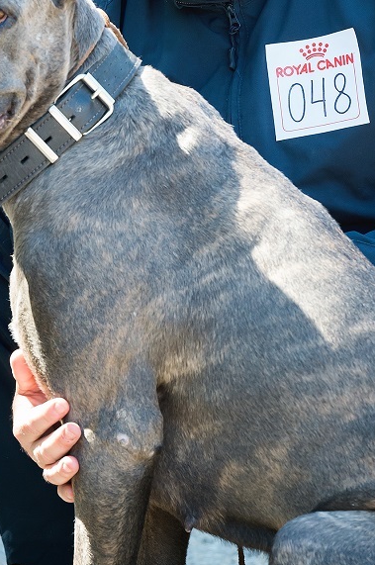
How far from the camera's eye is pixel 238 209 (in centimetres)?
593

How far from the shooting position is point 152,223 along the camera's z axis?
231 inches

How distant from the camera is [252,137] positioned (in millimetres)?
6848

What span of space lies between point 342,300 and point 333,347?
0.12m

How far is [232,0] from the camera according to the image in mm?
6919

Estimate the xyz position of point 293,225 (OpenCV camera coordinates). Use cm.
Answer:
(21, -11, 594)

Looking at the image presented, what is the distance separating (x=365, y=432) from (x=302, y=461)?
0.49ft

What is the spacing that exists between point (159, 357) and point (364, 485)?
0.47m

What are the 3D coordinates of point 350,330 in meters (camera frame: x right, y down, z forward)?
(0.31, 0.09, 5.74)

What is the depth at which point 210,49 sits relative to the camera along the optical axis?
23.0 feet

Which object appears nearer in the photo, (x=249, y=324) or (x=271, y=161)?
(x=249, y=324)

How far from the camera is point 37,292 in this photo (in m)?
5.84

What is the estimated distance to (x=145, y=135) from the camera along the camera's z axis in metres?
6.01

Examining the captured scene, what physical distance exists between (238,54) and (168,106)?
865 millimetres

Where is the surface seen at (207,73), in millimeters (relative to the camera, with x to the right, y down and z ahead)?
(46, -481, 7019)

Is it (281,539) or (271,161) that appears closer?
(281,539)

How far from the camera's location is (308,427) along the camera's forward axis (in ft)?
18.7

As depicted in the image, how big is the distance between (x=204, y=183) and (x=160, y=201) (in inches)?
4.2

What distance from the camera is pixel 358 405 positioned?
567 cm

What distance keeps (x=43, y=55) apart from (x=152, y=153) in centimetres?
29
